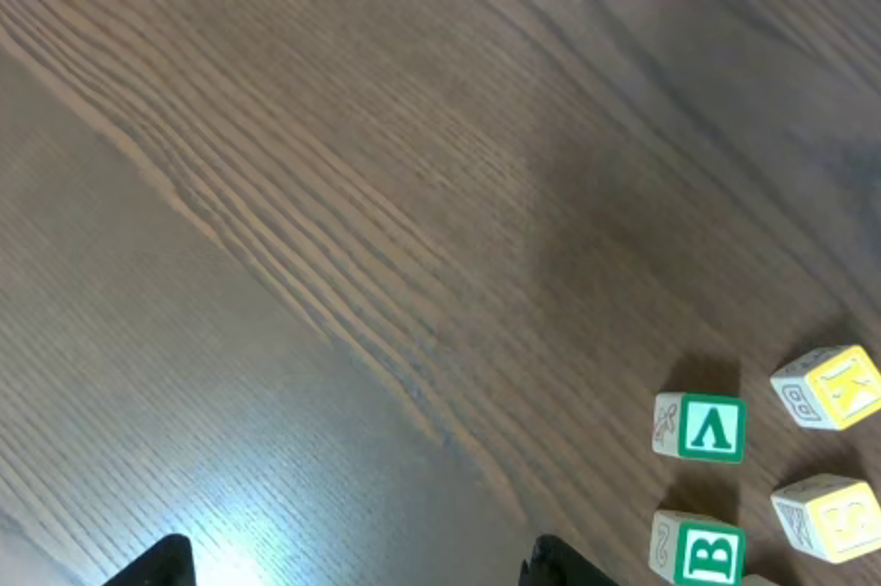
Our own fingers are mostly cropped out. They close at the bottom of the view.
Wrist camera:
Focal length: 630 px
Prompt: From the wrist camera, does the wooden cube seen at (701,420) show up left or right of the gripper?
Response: For alignment with the wooden cube seen at (701,420), the direction of travel is right.

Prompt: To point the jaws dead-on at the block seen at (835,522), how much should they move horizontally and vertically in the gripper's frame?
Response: The sideways and vertical offset from the gripper's axis to the block seen at (835,522) is 8.7 inches to the right and 4.9 inches down.

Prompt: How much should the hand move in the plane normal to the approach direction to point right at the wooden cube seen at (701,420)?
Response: Aligning the claw with the wooden cube seen at (701,420) in gripper coordinates takes 6.4 inches to the right and 3.4 inches down.

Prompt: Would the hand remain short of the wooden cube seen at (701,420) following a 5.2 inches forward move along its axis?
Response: yes

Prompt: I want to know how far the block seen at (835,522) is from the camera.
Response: The picture puts the block seen at (835,522) at a depth of 11.2 inches.

